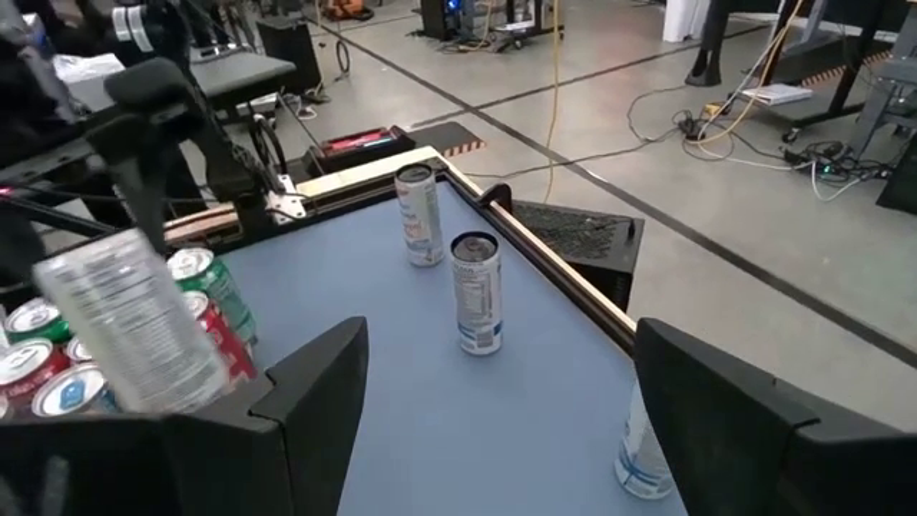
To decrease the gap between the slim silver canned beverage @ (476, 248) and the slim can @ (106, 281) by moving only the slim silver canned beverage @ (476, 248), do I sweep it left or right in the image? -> left
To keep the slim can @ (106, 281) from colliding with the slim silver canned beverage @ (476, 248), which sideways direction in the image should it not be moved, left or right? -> right
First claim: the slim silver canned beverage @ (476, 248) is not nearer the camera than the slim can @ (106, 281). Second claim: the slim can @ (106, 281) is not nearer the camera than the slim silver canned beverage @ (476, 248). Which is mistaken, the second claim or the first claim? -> the second claim
